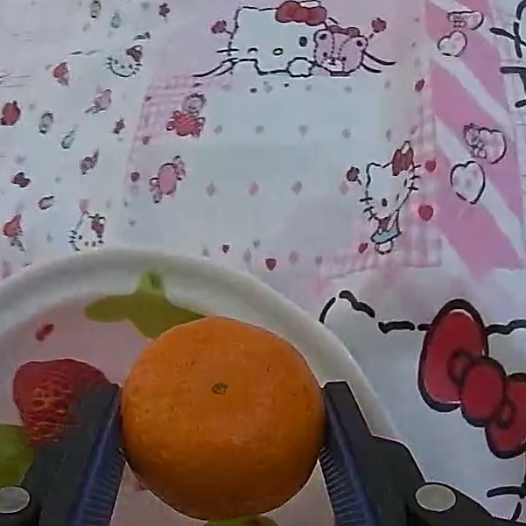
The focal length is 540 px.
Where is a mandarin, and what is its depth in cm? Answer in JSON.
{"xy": [221, 399], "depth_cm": 10.1}
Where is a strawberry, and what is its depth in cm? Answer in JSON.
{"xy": [46, 391], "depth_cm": 16.5}
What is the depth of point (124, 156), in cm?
20.9
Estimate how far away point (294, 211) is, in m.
0.177
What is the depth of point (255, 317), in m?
0.163
